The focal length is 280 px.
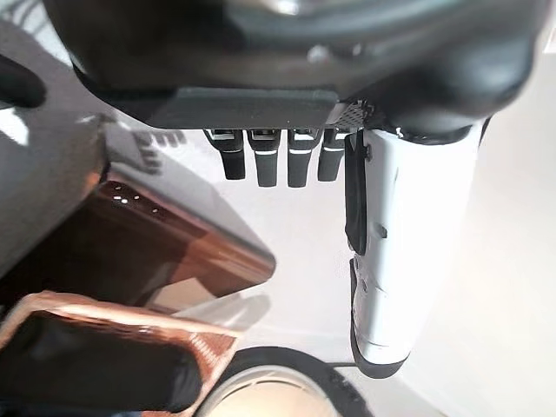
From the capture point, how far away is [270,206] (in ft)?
2.828

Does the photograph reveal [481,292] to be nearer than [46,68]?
No

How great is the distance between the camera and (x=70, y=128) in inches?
19.27

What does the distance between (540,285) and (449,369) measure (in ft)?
1.857

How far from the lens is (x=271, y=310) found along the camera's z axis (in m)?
1.012

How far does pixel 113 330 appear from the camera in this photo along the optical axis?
33.5cm

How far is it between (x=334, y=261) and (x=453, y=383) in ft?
2.775

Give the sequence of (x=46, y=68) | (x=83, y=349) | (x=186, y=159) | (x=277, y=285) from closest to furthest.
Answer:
(x=83, y=349)
(x=46, y=68)
(x=186, y=159)
(x=277, y=285)

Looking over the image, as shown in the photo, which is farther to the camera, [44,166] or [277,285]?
[277,285]

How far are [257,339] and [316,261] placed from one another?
0.353m

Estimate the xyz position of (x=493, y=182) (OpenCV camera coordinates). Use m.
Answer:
(0.855, -0.095, 1.159)

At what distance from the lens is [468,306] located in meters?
1.249

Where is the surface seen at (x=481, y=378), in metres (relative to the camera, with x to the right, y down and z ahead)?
(0.862, 0.763, 1.237)

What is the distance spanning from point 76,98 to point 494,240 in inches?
56.88

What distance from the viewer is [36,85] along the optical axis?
0.441 meters

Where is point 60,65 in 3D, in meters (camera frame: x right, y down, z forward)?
(-0.369, -0.228, 0.459)

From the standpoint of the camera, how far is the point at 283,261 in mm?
974

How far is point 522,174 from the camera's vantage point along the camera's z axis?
1109mm

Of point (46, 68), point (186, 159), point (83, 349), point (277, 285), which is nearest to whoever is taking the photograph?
point (83, 349)

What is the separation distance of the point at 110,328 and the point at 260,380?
355 millimetres

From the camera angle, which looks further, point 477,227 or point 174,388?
point 477,227

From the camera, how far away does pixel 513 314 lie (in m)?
1.145

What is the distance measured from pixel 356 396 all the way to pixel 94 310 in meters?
0.593
